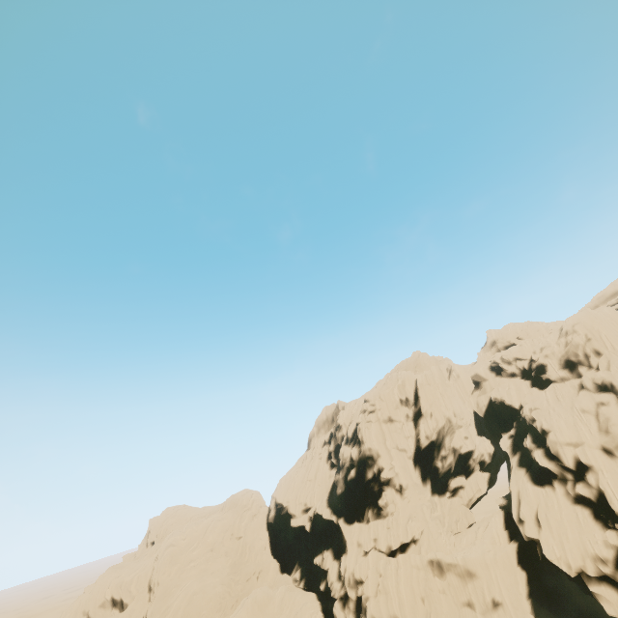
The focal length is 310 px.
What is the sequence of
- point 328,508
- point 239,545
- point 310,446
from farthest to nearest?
point 310,446 → point 239,545 → point 328,508

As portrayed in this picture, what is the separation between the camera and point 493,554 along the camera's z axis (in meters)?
35.3

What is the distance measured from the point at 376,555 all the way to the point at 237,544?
33.0 meters

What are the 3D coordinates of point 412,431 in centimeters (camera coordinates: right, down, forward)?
(1565, 1842, 4659)

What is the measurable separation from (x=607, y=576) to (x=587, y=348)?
27.2m

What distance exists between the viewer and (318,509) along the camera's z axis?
166 ft

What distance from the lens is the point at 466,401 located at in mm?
58812

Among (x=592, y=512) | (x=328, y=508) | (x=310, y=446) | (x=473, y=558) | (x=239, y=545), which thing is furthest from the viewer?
(x=310, y=446)

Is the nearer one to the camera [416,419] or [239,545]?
[416,419]

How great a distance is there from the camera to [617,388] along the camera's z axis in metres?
36.0

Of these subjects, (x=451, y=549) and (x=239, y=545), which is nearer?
(x=451, y=549)

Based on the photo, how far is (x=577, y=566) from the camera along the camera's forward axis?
29.7 meters

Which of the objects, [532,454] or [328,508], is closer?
[532,454]

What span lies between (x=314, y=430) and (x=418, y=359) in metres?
28.9

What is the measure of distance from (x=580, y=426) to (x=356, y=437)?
92.3 feet

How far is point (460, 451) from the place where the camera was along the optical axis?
159 ft

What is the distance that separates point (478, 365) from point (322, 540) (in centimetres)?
4521

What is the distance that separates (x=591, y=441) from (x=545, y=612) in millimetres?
18294

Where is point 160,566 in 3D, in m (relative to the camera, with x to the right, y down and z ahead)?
(-24.76, 42.99, 51.62)

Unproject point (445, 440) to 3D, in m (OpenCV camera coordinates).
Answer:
(20.85, 20.12, 47.16)

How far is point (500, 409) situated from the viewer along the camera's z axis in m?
53.7

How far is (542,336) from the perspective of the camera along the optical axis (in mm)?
59281

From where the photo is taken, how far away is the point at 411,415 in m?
48.2
